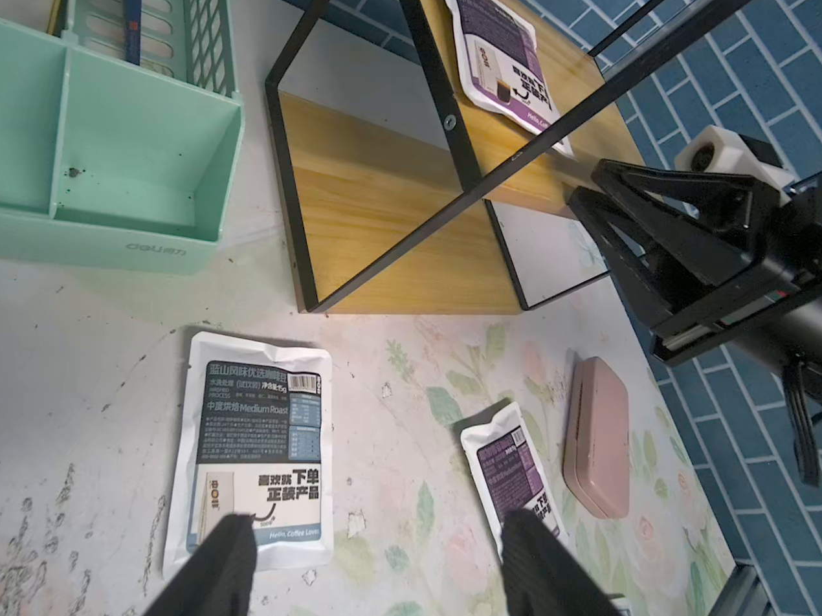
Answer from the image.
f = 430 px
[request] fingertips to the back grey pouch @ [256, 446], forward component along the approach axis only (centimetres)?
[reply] 12.3
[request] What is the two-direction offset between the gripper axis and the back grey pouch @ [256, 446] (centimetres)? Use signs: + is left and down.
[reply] 7.1, 11.4
